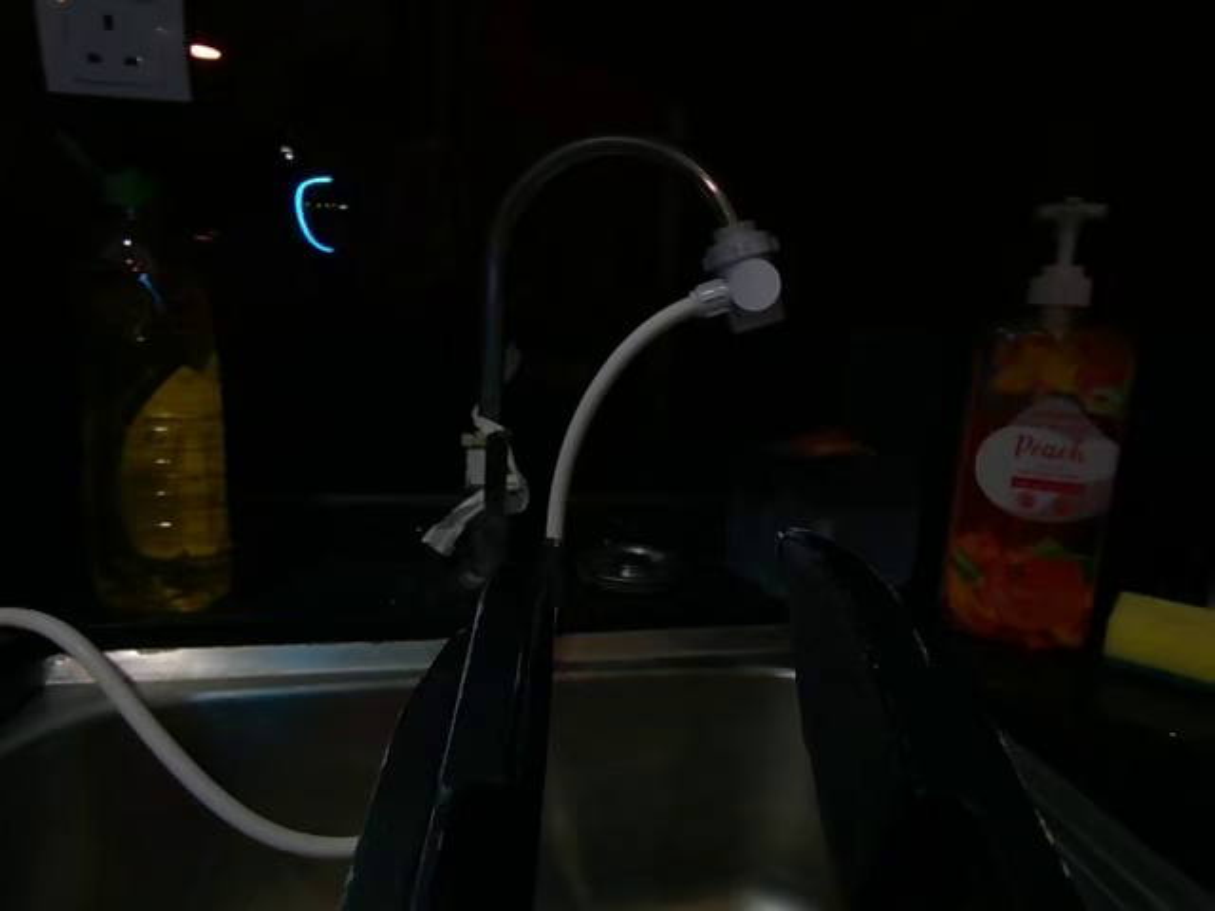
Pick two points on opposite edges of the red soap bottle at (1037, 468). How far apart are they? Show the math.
Actual size: about 27.0 cm
Edge pixels: (1008, 640), (1083, 201)
Size in the image = sqrt((1083 - 1008)^2 + (640 - 201)^2) = 445 px
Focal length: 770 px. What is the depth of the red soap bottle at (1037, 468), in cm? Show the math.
Depth = focal length * actual size / size in the image = 770 * 27.0 / 445 = 46.7 cm
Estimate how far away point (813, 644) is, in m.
0.092
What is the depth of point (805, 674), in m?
0.096
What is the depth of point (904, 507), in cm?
55.7
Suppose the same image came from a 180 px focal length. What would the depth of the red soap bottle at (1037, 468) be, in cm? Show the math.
Depth = focal length * actual size / size in the image = 180 * 27.0 / 445 = 10.9 cm
